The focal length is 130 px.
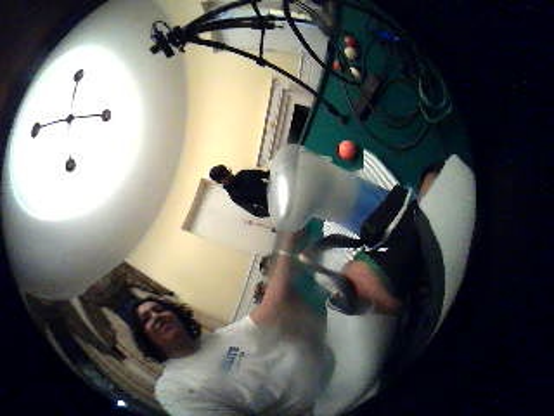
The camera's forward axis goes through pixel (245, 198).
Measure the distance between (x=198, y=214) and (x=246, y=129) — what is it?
238.2cm

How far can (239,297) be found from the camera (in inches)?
82.10

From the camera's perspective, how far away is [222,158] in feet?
10.793

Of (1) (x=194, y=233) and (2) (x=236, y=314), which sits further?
(1) (x=194, y=233)

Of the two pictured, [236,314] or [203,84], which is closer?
[236,314]

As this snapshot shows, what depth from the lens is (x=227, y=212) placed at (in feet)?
10.811

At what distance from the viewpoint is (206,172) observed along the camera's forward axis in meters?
3.536

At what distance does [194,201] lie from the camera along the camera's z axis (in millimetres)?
3349

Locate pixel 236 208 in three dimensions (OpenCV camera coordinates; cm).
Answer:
(-23.3, 24.8, 333.3)

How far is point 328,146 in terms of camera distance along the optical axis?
0.547m

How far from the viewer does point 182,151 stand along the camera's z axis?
3.447 meters

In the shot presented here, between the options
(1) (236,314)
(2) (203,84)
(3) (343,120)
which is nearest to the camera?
(3) (343,120)

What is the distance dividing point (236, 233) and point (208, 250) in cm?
72.9

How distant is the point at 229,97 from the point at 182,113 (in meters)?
1.374

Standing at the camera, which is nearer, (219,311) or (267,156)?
(219,311)

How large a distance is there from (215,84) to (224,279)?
4331mm

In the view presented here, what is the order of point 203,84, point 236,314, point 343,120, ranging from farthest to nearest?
point 203,84 → point 236,314 → point 343,120

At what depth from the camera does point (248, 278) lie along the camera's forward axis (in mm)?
2359

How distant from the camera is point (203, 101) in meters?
2.788

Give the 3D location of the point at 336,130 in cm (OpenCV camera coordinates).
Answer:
(38.2, -28.6, 45.6)

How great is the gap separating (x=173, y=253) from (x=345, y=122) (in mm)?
3308

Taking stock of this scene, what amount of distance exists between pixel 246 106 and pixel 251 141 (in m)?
0.822

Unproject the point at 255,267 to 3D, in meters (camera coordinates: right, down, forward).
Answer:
(0.193, 1.385, 2.506)
